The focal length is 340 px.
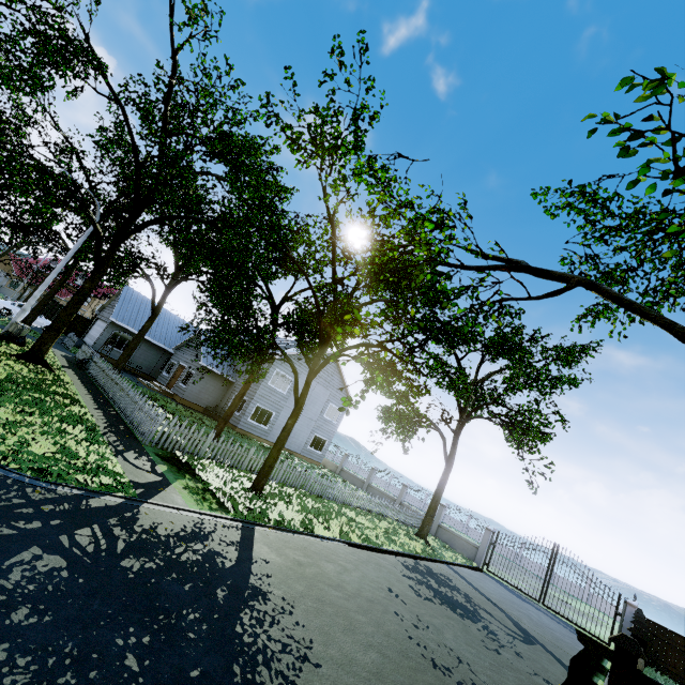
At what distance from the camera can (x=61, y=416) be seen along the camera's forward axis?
9477mm

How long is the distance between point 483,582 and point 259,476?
14.1 m

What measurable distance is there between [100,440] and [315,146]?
948 cm

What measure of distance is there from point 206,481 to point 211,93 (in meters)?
12.3

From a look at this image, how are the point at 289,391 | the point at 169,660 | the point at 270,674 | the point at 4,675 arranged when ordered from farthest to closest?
the point at 289,391, the point at 270,674, the point at 169,660, the point at 4,675

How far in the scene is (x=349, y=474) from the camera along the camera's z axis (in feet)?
102

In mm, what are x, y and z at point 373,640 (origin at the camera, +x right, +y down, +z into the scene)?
(557, 5446, 6258)

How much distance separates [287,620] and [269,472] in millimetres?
6408

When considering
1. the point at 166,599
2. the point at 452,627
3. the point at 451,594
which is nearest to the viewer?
the point at 166,599

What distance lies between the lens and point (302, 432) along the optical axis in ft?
96.2

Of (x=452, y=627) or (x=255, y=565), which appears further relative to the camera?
(x=452, y=627)

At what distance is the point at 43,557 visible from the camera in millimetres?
4223

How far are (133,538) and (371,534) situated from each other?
11.5 meters

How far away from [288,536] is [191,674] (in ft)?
20.5

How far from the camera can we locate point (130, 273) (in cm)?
2184

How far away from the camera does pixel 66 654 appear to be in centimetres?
319

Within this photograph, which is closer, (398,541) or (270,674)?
(270,674)

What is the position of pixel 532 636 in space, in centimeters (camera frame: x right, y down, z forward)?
(675, 1044, 1217)

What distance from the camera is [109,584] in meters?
4.32

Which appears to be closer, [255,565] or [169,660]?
[169,660]

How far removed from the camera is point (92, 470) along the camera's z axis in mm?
7168

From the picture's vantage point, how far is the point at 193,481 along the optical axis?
392 inches

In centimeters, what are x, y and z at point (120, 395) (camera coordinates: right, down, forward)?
(-924, 220, 1425)
